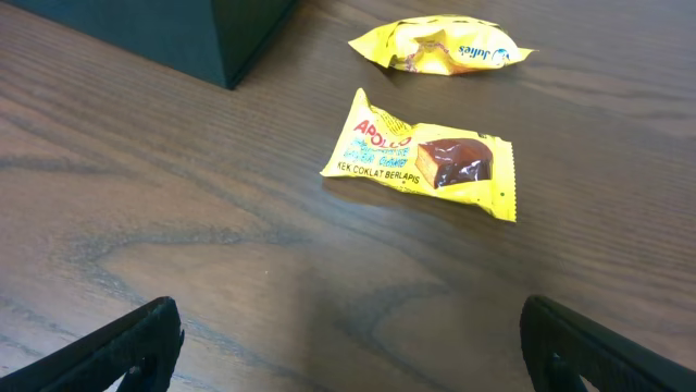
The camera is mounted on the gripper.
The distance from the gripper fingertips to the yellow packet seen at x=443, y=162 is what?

125 mm

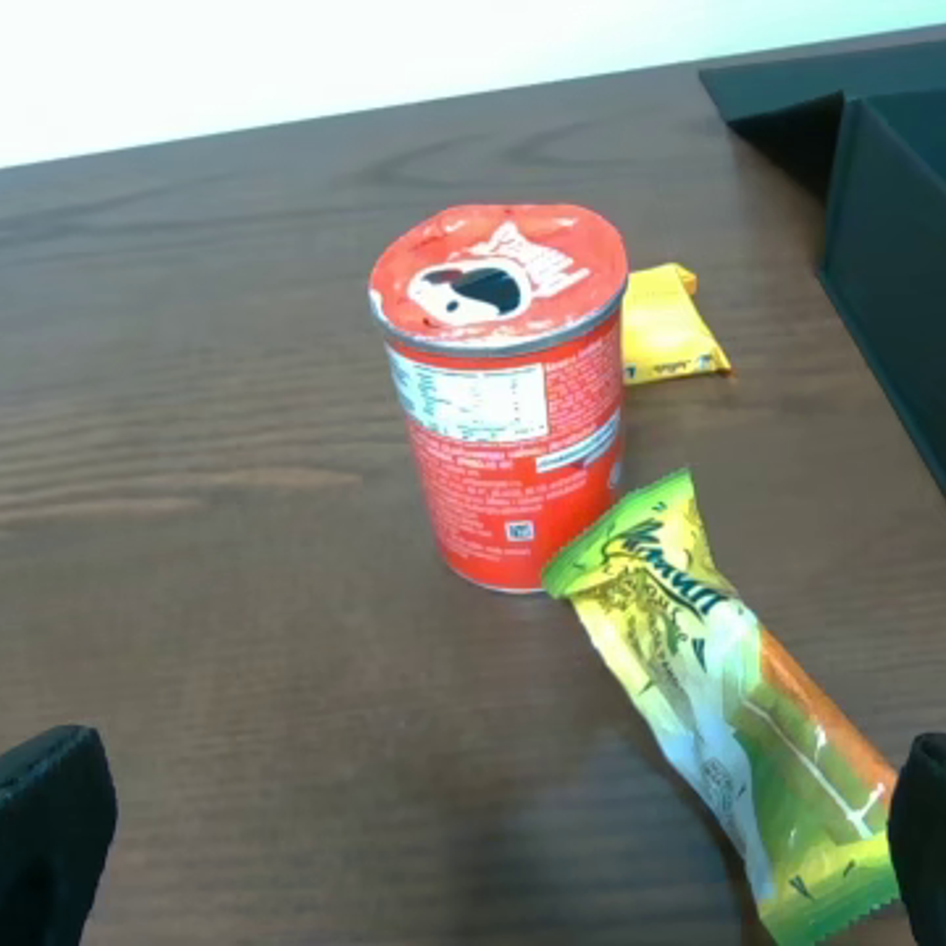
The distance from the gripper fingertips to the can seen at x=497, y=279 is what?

153 mm

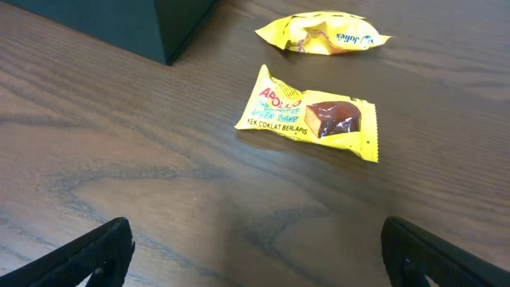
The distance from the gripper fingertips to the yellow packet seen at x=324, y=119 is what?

125 mm

